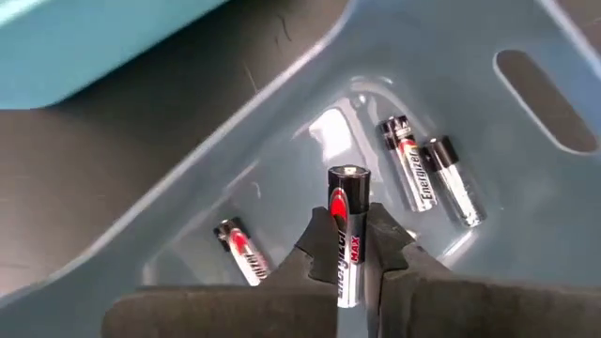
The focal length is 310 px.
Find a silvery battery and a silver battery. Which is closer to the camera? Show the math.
Silvery battery: pixel (347, 176), depth ≈ 9.4 cm
Silver battery: pixel (439, 150), depth ≈ 15.4 cm
Comparison: 9.4 < 15.4
Closer: silvery battery
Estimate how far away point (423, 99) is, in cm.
16.0
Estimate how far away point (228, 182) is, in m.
0.16
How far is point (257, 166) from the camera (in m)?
0.16
